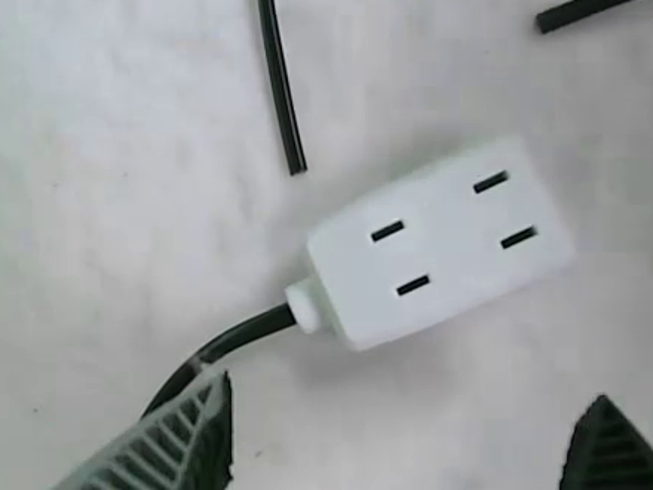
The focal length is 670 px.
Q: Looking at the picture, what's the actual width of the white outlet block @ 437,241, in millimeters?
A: Looks like 28 mm.
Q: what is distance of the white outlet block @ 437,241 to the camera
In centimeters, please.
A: It's roughly 12.9 cm from the lens.
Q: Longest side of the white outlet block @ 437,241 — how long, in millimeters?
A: It measures roughly 55 mm.
